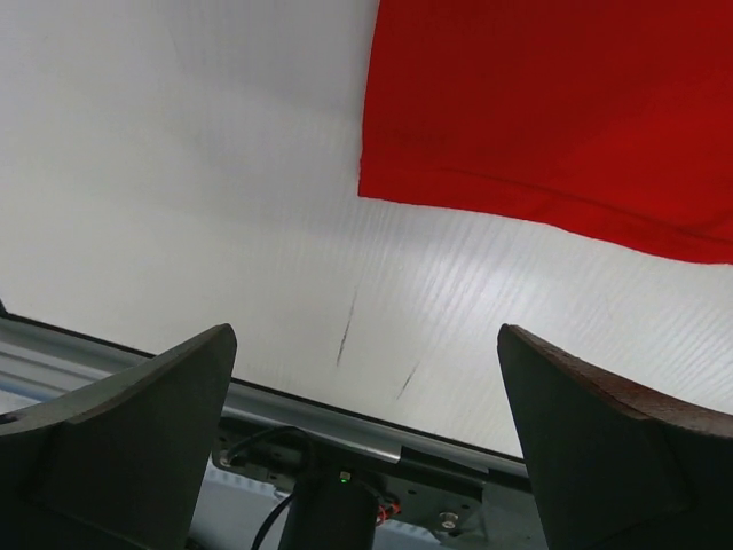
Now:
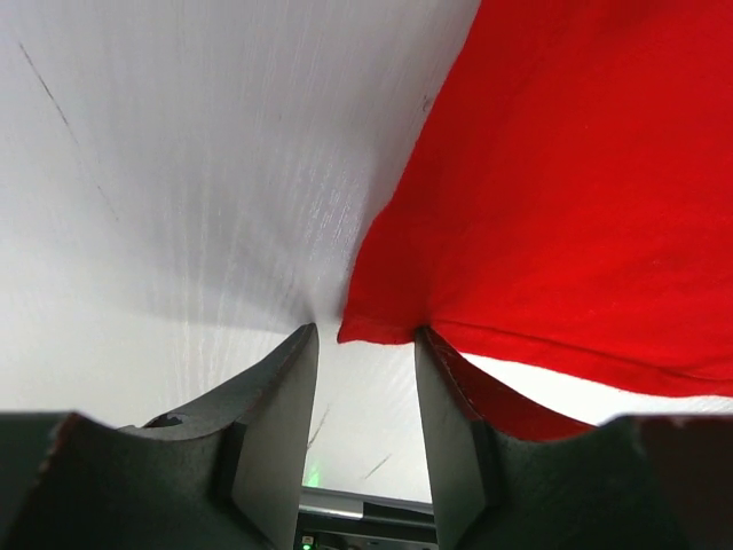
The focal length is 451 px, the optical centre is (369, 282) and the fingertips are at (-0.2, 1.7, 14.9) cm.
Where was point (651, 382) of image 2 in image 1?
[667, 243]
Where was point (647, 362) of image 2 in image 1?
[662, 220]
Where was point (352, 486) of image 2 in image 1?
[386, 410]
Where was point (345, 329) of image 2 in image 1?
[362, 177]
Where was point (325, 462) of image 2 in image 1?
[358, 374]
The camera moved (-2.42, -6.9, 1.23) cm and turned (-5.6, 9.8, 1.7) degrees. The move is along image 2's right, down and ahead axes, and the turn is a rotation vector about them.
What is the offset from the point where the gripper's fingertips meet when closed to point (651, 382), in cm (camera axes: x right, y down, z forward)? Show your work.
In image 1: (667, 243)
Lens distortion: small
With the camera's turn undone = (667, 243) rotated by (5.6, -9.8, -1.7) degrees = (568, 196)
Disparity in y = 196 − 382 = -186 px
Pixels from centre = 196 − 282 = -86 px
Depth = (focal length × move down − pixels from centre × move ahead) ÷ disparity = (451 × (-6.9) − (-86) × 1.23) ÷ (-186) = (-3111.9 − (-105.78)) ÷ (-186) = -3006.12 ÷ (-186) = 16.2 cm
Right of the camera = (x − centre x) × depth ÷ focal length = (651 − 369) × 16.2 ÷ 451 = 10.1 cm
Down from the camera = (y − centre y) × depth ÷ focal length = (382 − 282) × 16.2 ÷ 451 = 3.6 cm
From the fingertips = (right, down, depth) − fingertips = (10.1, 3.6, 16.2) − (-0.2, 1.7, 14.9) = (10.3, 1.9, 1.3) cm
Between the fingers? no
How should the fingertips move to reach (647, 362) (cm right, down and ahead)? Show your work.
In image 1: (662, 220)
Lens distortion: small
With the camera's turn undone = (662, 220) rotated by (5.6, -9.8, -1.7) degrees = (564, 175)
Disparity in y = 175 − 362 = -187 px
Pixels from centre = 175 − 282 = -107 px
Depth = (focal length × move down − pixels from centre × move ahead) ÷ disparity = (451 × (-6.9) − (-107) × 1.23) ÷ (-187) = (-3111.9 − (-131.61)) ÷ (-187) = -2980.29 ÷ (-187) = 15.9 cm
Right of the camera = (x − centre x) × depth ÷ focal length = (647 − 369) × 15.9 ÷ 451 = 9.8 cm
Down from the camera = (y − centre y) × depth ÷ focal length = (362 − 282) × 15.9 ÷ 451 = 2.8 cm
From the fingertips = (right, down, depth) − fingertips = (9.8, 2.8, 15.9) − (-0.2, 1.7, 14.9) = (10.0, 1.1, 1.0) cm
Between the fingers? no
